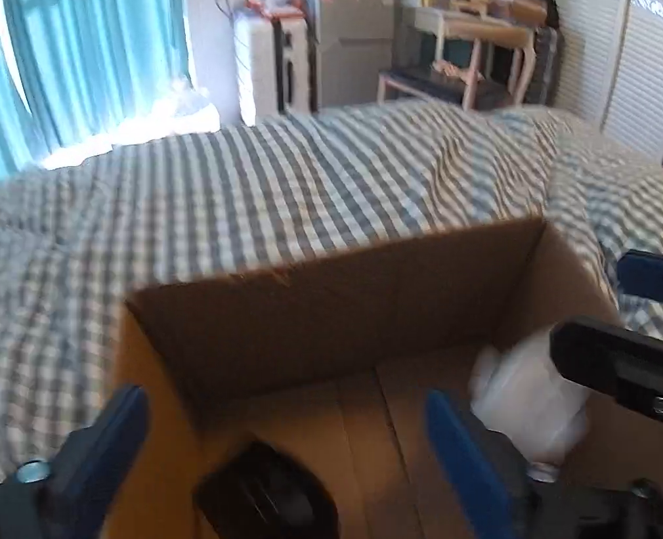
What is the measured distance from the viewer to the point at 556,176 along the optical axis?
454mm

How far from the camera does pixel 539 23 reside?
1.814 m

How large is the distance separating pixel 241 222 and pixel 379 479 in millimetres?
240

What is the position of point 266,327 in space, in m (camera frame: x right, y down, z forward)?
(-0.032, 0.028, 0.195)

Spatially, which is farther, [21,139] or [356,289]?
[21,139]

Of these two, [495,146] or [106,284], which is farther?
[495,146]

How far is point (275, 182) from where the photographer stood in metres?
0.390

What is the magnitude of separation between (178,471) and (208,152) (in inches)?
13.96

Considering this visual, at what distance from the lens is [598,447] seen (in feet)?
0.520

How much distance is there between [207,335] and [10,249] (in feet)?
0.998

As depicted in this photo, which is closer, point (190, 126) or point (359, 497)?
point (359, 497)

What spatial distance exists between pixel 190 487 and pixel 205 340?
8.0 centimetres

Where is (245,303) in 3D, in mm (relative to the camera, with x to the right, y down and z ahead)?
(-39, 16, 181)

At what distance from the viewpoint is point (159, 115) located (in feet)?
4.615

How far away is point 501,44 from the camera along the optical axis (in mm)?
1291

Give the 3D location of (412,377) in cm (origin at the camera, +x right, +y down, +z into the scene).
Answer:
(5.3, 6.9, 25.1)

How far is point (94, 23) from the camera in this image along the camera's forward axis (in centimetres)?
151.7

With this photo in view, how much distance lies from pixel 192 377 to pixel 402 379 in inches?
5.12

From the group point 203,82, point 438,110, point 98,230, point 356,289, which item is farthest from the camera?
point 203,82

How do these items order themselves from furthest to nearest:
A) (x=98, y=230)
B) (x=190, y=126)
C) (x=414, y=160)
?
(x=190, y=126) > (x=414, y=160) > (x=98, y=230)

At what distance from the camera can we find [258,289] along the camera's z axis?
0.584ft

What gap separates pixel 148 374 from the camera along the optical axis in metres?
0.165

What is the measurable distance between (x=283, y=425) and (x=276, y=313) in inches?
3.23
